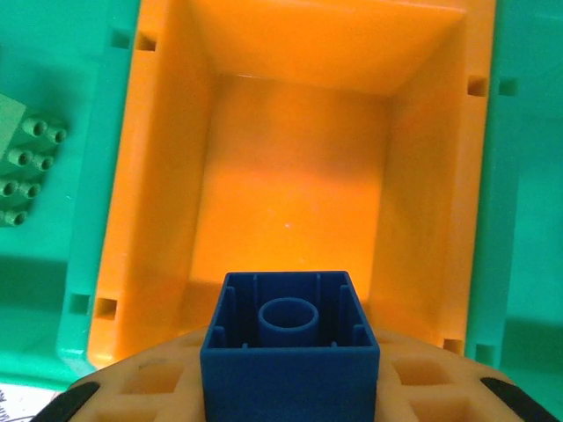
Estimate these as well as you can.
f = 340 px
The gripper's remaining advance to be level with the orange bin at (157,176) is 47 millimeters.
Depth-wise, along the approach, the pale green lego at (27,171) lies in front of the fingers by 98 millimeters.
The left-right offset of the pale green lego at (27,171) with respect to the end effector is 132 millimeters left.
The side-to-side move that centers the gripper on the orange bin at (157,176) is 46 millimeters left.
Measured in the wrist cam image, the orange bin at (157,176)'s vertical distance from the end effector's aim line is 31 millimeters up.
